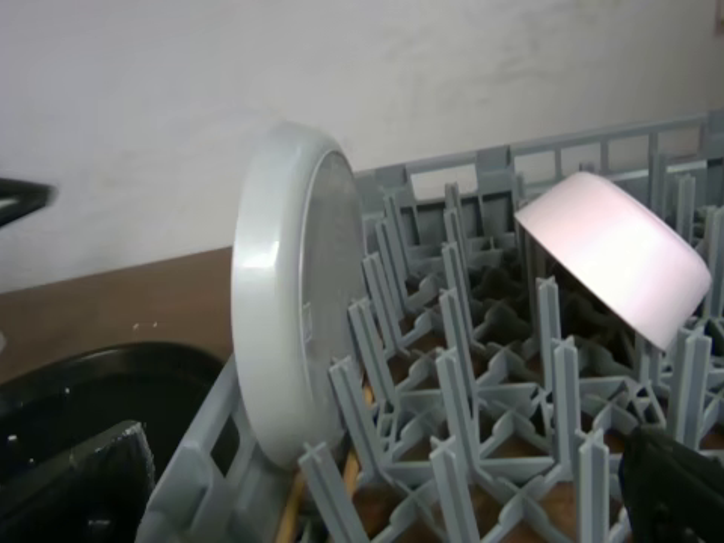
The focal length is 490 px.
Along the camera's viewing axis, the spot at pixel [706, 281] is 25.8 cm out.
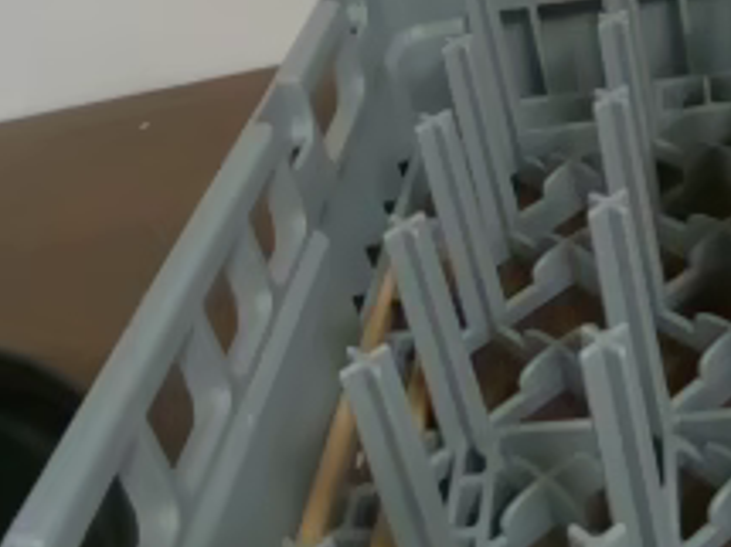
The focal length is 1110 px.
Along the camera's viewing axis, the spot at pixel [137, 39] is 65.8 cm out.
